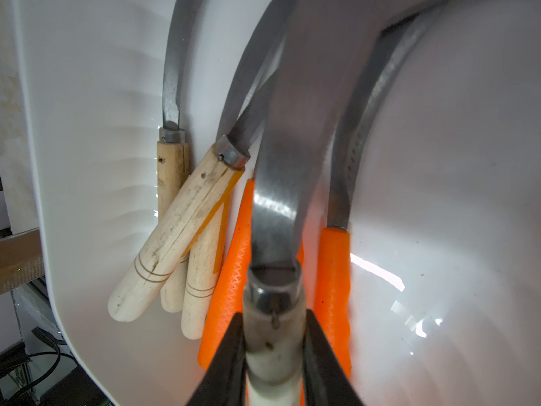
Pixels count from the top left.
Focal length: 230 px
- Which would the camera see as farther away: the spot at (347, 350) or the spot at (203, 347)?
= spot at (203, 347)
- Which is nearest the camera out of the shallow white plastic tray at pixel (485, 176) and the spot at (101, 386)?
= shallow white plastic tray at pixel (485, 176)
- distance the shallow white plastic tray at pixel (485, 176) and the spot at (203, 347)
In mm, please. Digits only.
= 201
- does the camera sit more than 47mm from the spot at (447, 189)
= Yes.
- Could you estimate how far the spot at (235, 79) is from the camera? In mm, please. Digits only.
= 124
- How far is it from the spot at (101, 386) over to the spot at (447, 189)? In mm, please. Digits only.
= 248
- depth from camera for the spot at (380, 113)
In mm, please. Digits only.
= 105
